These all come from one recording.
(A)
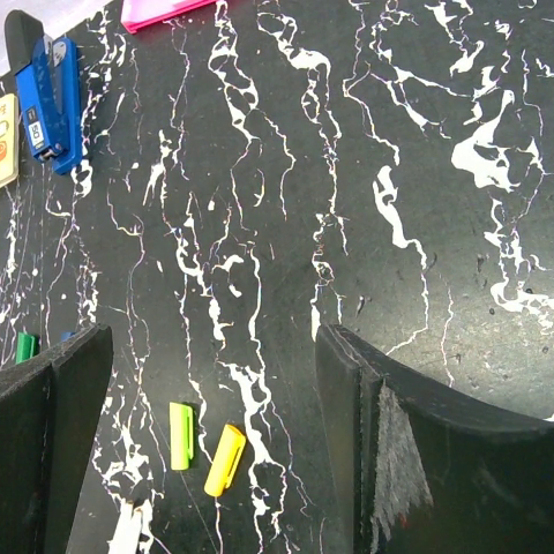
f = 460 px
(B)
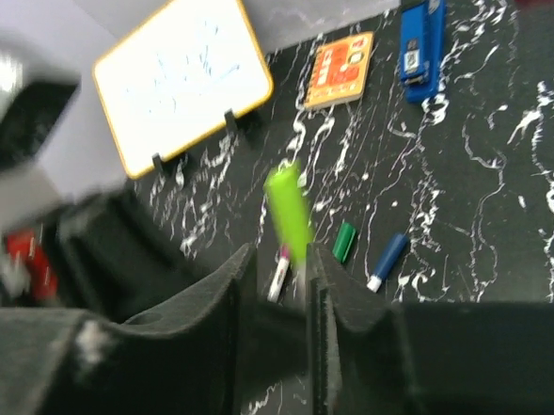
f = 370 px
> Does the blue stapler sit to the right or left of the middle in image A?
left
